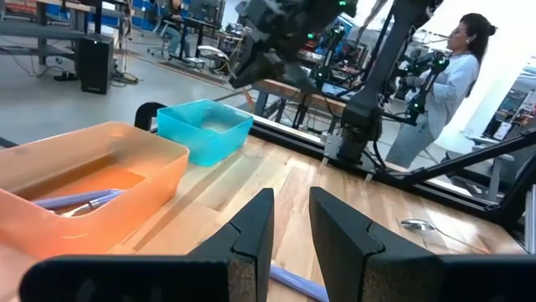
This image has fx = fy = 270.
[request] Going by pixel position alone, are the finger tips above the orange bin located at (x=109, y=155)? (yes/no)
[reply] No.
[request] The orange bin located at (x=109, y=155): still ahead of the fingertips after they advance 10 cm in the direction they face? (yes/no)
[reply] Yes
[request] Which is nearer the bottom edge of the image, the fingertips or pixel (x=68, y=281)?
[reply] Pixel (x=68, y=281) is closer to the bottom edge than the fingertips.
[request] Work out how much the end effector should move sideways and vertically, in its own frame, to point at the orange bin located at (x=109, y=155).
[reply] You'd move 0.241 m to the left and 0.079 m down.
